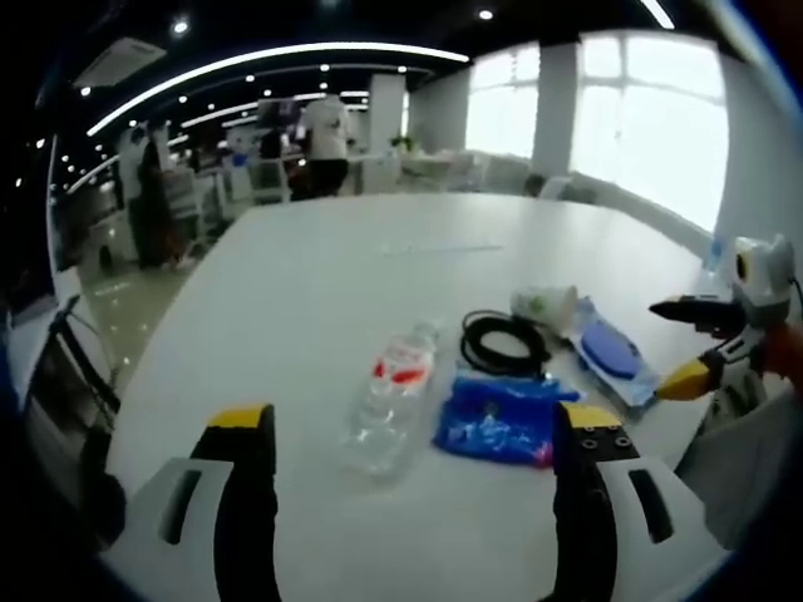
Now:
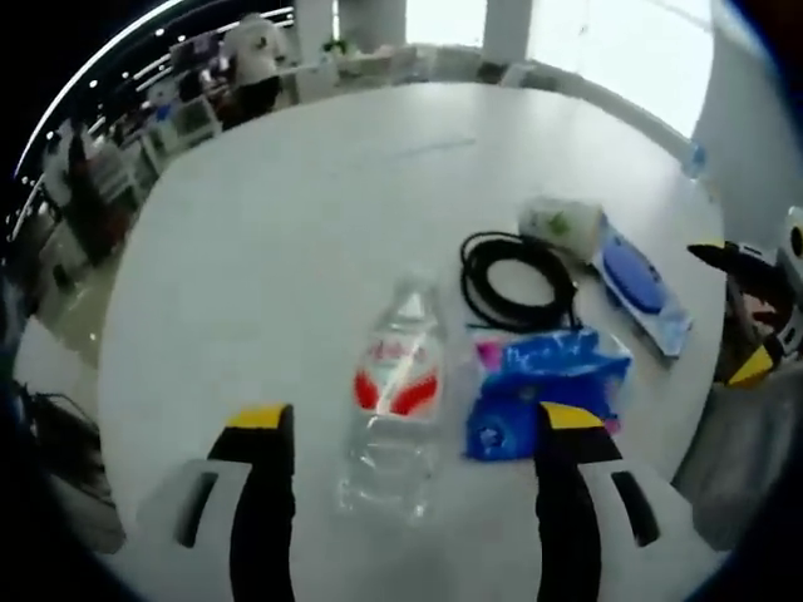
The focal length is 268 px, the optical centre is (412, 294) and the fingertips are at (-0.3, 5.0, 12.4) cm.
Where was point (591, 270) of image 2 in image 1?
[567, 343]
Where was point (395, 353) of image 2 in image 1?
[405, 354]
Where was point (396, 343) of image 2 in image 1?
[407, 350]
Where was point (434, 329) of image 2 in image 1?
[433, 353]
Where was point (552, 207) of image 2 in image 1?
[533, 292]
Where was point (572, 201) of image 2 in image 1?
[549, 287]
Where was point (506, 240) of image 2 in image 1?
[499, 317]
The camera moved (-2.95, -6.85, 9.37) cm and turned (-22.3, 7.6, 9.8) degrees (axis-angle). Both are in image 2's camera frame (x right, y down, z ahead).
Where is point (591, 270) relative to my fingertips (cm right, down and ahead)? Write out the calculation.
In image 1: (567, 343)
Lens distortion: too large to triangulate
Depth ~ 25.1 cm
Right of the camera ~ 20.2 cm
Down from the camera ~ -2.7 cm
From the fingertips = (right, down, depth) - fingertips = (20.2, -2.7, 25.1) - (-0.3, 5.0, 12.4) = (20.5, -7.7, 12.7) cm
Would the fingertips close on that exact spot? no
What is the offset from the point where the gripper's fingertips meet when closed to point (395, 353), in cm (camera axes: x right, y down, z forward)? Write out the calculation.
In image 1: (405, 354)
Lens distortion: small
With the camera's turn undone = (405, 354) rotated by (22.3, -7.6, -9.8) degrees = (370, 252)
Disparity in y = 252 - 353 = -101 px
Pixels from centre = 252 - 294 = -42 px
Depth = (focal length * move down - pixels from centre * move ahead) / disparity = (268 * (-6.85) - (-42) * 9.37) / (-101) = (-1835.8 - (-393.54)) / (-101) = -1442.26 / (-101) = 14.3 cm
Right of the camera = (x - centre x) * depth / focal length = (395 - 412) * 14.3 / 268 = -0.9 cm
Down from the camera = (y - centre y) * depth / focal length = (353 - 294) * 14.3 / 268 = 3.1 cm
From the fingertips = (right, down, depth) - fingertips = (-0.9, 3.1, 14.3) - (-0.3, 5.0, 12.4) = (-0.6, -1.9, 1.9) cm
Would the fingertips close on that exact spot? no
